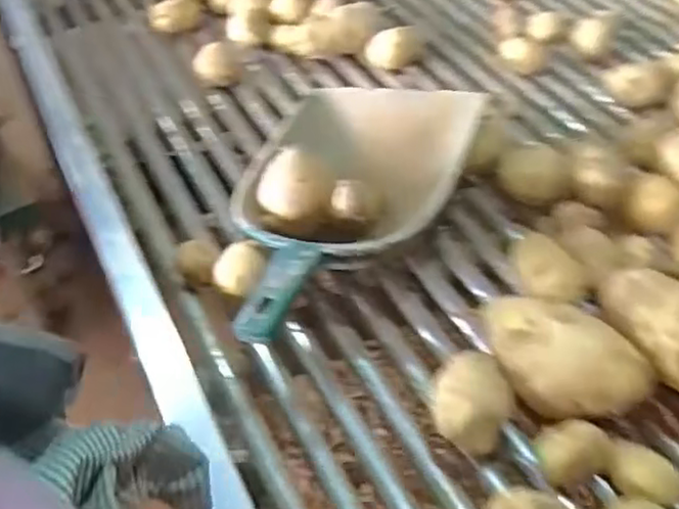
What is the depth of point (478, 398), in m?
0.46
